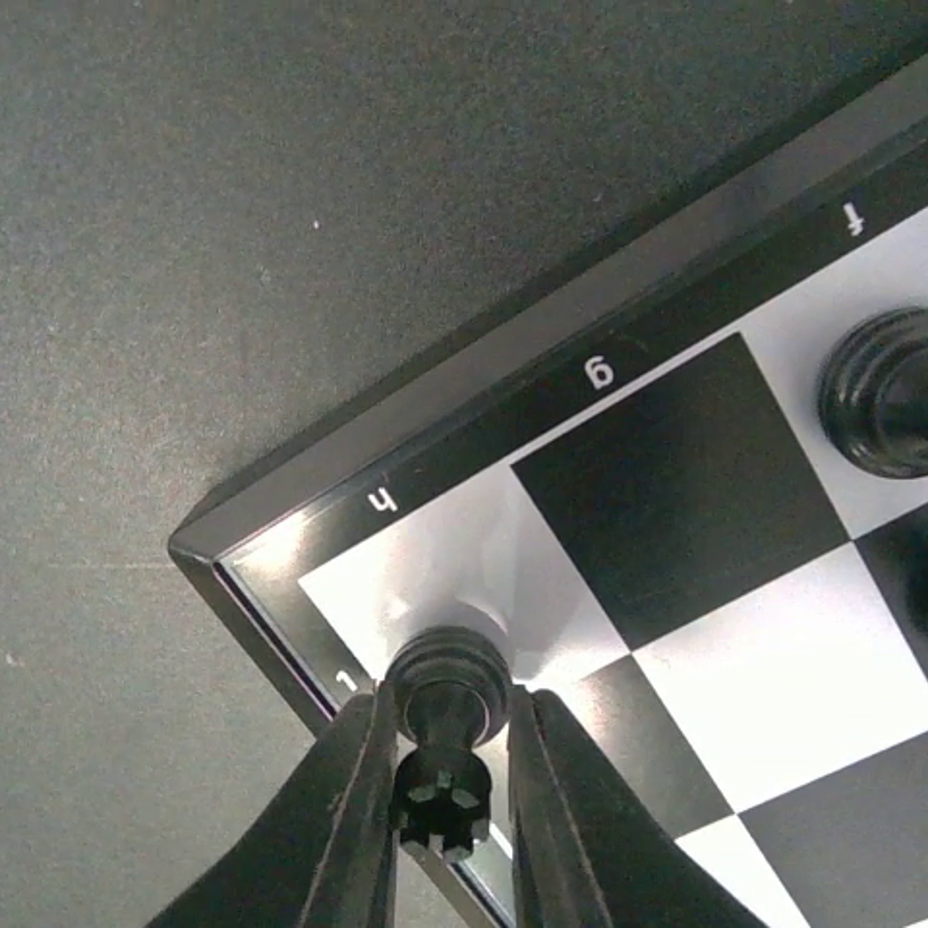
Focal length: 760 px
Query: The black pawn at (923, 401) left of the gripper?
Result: No
